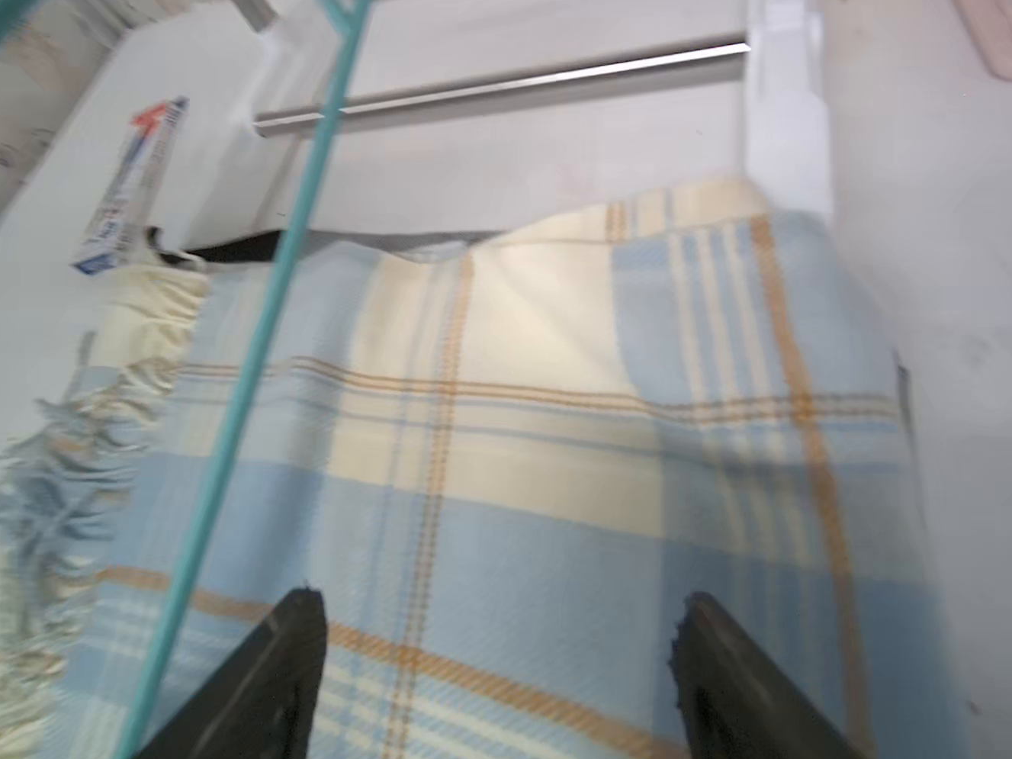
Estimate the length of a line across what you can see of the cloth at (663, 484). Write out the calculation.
Actual size: about 26.7 cm
Edges: (230, 484), (917, 484)
Size in pixels = 917 - 230 = 687 px
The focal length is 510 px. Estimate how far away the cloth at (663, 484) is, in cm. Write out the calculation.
Distance = focal length * actual size / size in pixels = 510 * 26.7 / 687 = 19.8 cm
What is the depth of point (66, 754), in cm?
22.4
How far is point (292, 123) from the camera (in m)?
0.389
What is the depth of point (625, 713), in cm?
15.6
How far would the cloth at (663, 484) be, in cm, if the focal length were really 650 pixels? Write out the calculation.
Distance = focal length * actual size / size in pixels = 650 * 26.7 / 687 = 25.3 cm
